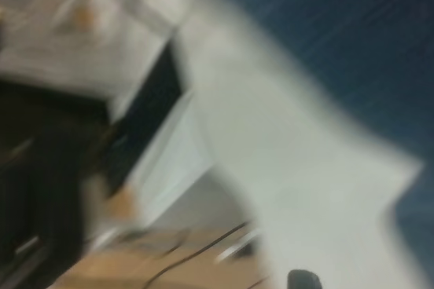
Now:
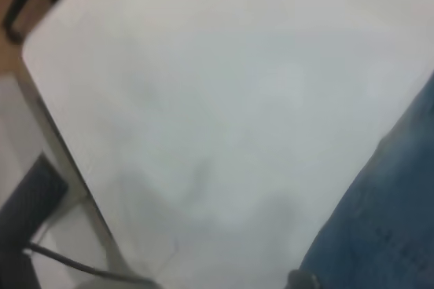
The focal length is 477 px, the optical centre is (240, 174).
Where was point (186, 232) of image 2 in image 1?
[273, 121]
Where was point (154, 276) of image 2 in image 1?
[226, 183]
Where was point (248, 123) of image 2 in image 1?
out of view
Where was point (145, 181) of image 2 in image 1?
[225, 40]
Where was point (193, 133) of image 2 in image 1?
out of view
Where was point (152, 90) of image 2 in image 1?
out of view
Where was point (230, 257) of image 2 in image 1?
[335, 169]
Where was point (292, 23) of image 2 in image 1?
out of view
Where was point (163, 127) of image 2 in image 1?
out of view
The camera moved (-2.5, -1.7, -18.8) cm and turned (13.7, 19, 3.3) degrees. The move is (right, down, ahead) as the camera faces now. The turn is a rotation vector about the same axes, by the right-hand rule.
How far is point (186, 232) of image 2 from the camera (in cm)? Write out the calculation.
Match in image 1: (273, 121)
Lens distortion: small
With the camera's turn undone = (273, 121) rotated by (-13.7, -19, -3.3) degrees = (111, 240)
Shift in x = 111 - 186 = -75 px
Pixels from centre = 111 - 240 = -129 px
Depth = (focal length * move right - pixels from centre * move ahead) / shift = (477 * (-2.5) - (-129) * (-18.8)) / (-75) = (-1192.5 - 2425.2) / (-75) = -3617.7 / (-75) = 48.2 cm
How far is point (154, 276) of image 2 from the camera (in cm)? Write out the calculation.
Match in image 1: (226, 183)
Lens distortion: small
With the camera's turn undone = (226, 183) rotated by (-13.7, -19, -3.3) degrees = (60, 312)
Shift in x = 60 - 154 = -94 px
Pixels from centre = 60 - 240 = -180 px
Depth = (focal length * move right - pixels from centre * move ahead) / shift = (477 * (-2.5) - (-180) * (-18.8)) / (-94) = (-1192.5 - 3384) / (-94) = -4576.5 / (-94) = 48.7 cm
